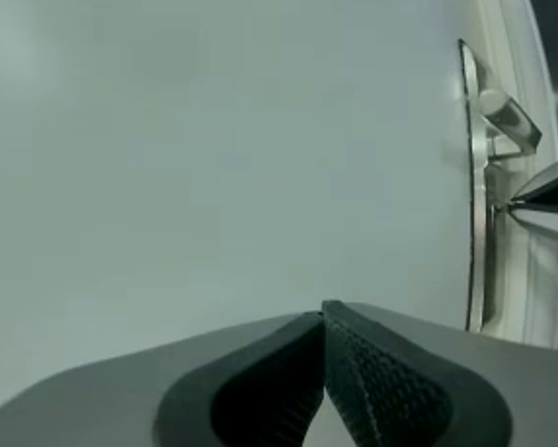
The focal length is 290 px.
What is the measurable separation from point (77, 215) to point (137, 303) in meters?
0.04

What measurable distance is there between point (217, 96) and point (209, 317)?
10.5 centimetres

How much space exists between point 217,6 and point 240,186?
0.10 metres

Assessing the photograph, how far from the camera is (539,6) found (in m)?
0.42

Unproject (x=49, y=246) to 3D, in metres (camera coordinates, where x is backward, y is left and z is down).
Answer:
(-0.105, 0.090, 0.012)

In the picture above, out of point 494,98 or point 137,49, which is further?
point 494,98

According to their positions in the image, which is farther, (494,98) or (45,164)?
(494,98)

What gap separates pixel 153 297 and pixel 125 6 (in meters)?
0.13

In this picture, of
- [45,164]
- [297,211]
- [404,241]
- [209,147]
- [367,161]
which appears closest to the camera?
[45,164]

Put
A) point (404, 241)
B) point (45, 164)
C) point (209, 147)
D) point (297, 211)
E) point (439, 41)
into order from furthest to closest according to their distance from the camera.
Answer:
1. point (439, 41)
2. point (404, 241)
3. point (297, 211)
4. point (209, 147)
5. point (45, 164)

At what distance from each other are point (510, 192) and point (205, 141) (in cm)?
34.2

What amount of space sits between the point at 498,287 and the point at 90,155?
1.241 ft

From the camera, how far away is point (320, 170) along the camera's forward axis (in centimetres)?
16.6

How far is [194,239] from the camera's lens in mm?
134

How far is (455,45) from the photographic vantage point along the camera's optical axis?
0.830ft

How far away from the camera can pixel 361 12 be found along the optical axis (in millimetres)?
180

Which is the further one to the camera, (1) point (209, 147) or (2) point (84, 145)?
(1) point (209, 147)

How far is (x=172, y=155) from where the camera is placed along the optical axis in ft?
0.41

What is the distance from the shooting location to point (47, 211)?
0.341 ft

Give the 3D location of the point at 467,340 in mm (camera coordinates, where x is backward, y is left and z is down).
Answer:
(-80, -57, 39)

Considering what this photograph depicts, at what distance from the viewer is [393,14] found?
198 millimetres

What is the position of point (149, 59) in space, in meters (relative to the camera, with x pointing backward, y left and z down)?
(-0.117, 0.062, -0.072)

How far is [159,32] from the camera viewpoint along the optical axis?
0.12 m
